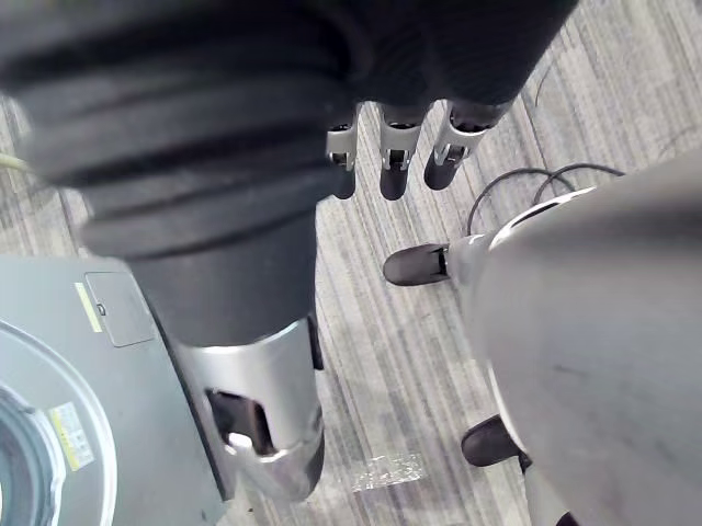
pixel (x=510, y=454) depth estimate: 0.55 metres
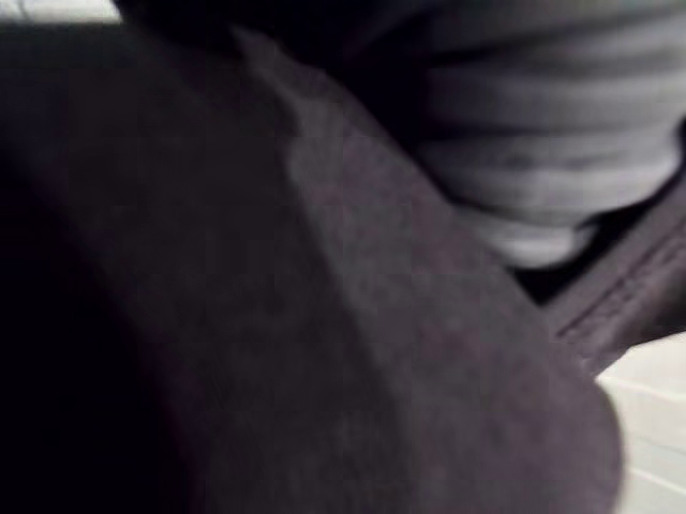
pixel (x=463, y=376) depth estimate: 0.05 metres
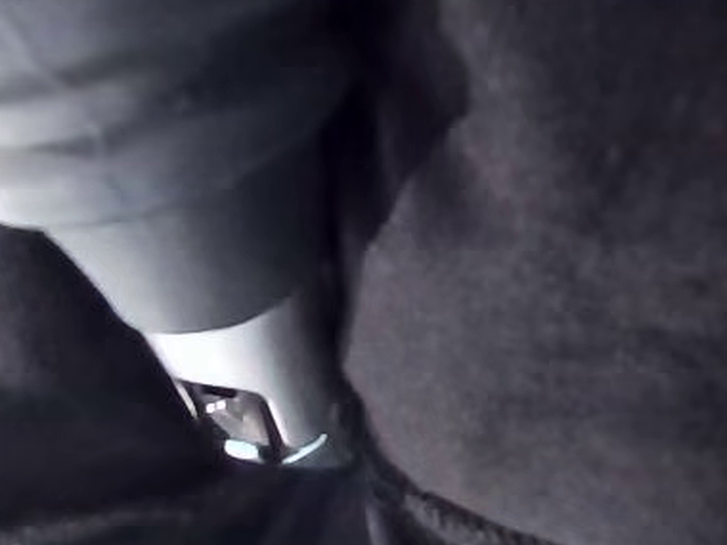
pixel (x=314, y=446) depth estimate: 0.08 metres
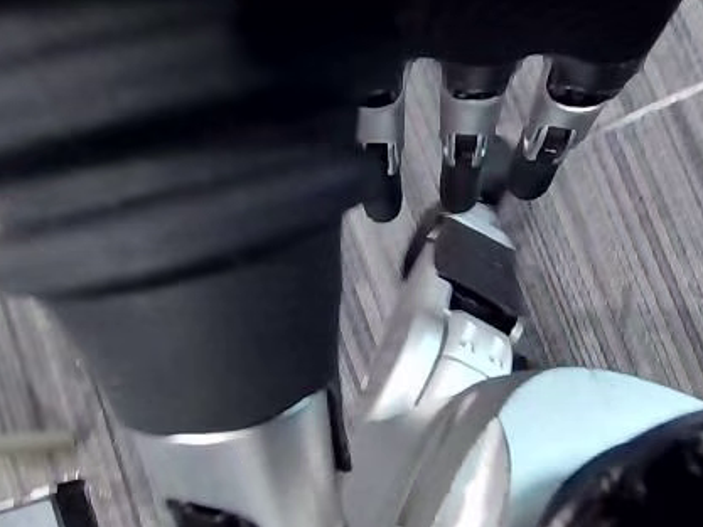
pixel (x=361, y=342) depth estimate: 0.59 metres
